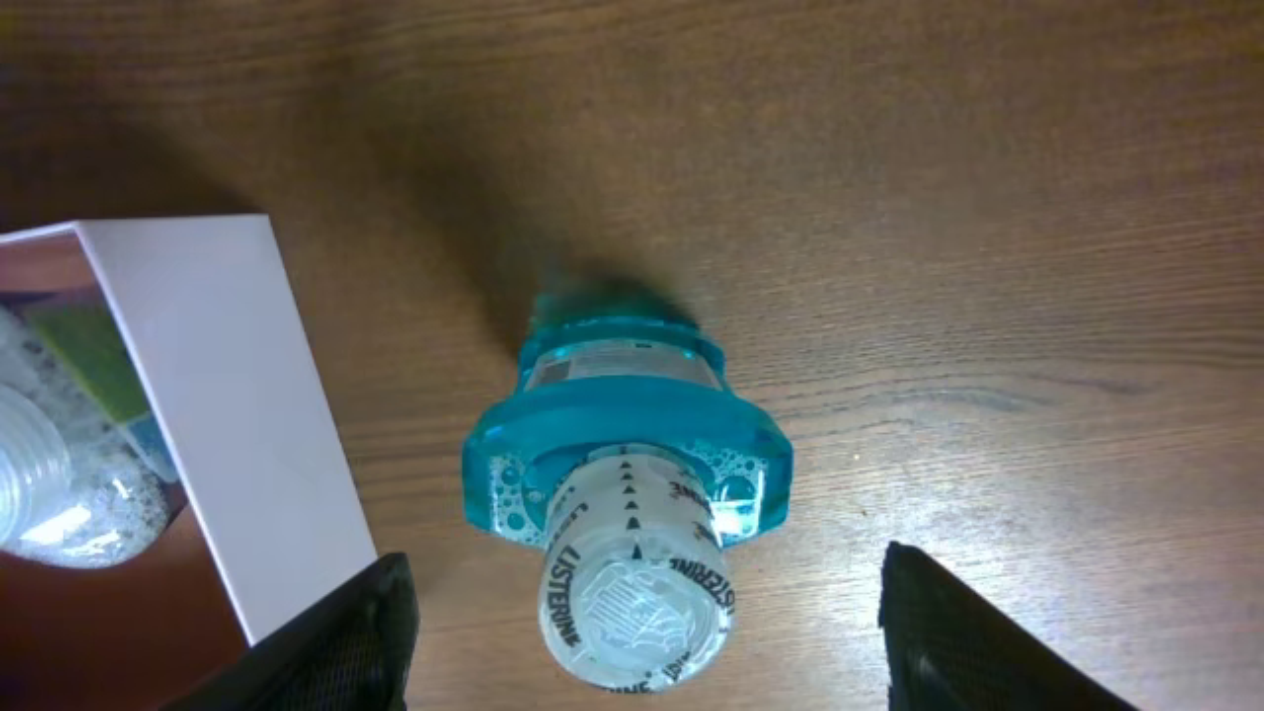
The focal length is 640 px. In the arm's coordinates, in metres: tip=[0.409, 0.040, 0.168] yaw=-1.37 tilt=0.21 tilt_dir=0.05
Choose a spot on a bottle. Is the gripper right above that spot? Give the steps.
Bottle: at (625, 463)
Where the gripper would land: (624, 581)
Error right in the picture ≈ 0.000 m
Error up in the picture ≈ 0.009 m
Picture right, in the arm's axes = (cos(yaw), sin(yaw)) = (cos(-1.37), sin(-1.37)) = (0.199, -0.980)
Picture up, in the arm's axes = (-sin(yaw), cos(yaw)) = (0.980, 0.199)
Move = error right × picture right + error up × picture up = 0.000 × (0.199, -0.980) + 0.009 × (0.980, 0.199) = (0.009, 0.002) m
Target = tip + move = (0.409, 0.040) + (0.009, 0.002) = (0.418, 0.042) m
Distance to move = √(0.009² + 0.002²) = 0.009 m
Lined up (within 0.02 m)? 0.009 < 0.02, so yes
